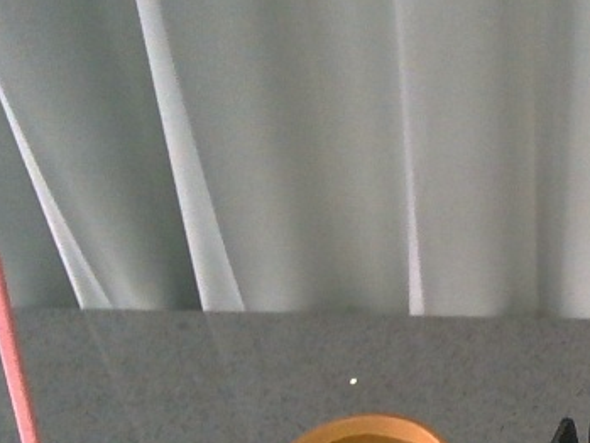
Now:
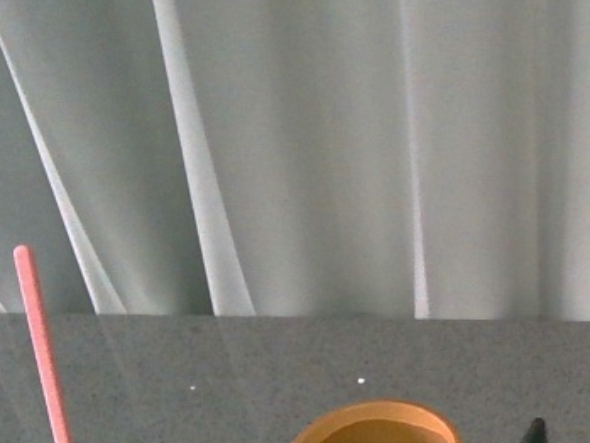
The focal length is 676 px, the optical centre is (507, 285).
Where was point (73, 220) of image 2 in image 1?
[55, 213]
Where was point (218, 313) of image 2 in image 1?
[207, 308]
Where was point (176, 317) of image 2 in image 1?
[163, 312]
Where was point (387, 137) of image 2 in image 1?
[381, 129]
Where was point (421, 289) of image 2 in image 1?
[416, 285]
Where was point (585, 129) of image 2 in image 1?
[587, 121]
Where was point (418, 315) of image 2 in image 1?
[413, 311]
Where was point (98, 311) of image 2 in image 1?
[83, 306]
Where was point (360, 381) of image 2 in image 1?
[353, 381]
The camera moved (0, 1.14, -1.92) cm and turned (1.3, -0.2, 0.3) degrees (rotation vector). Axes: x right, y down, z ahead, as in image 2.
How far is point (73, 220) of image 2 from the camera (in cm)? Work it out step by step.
Match in image 1: (55, 213)
Lens distortion: too large to triangulate
Depth by eye ≈ 60.9 cm
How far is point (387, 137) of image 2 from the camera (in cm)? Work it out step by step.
Match in image 1: (381, 129)
Lens distortion: small
Corrected for the turn = (381, 129) rotated by (-1.3, 0.2, -0.3) degrees = (383, 146)
Disparity in y = 146 - 137 = 9 px, too small to triangulate
Depth by eye ≈ 59.8 cm
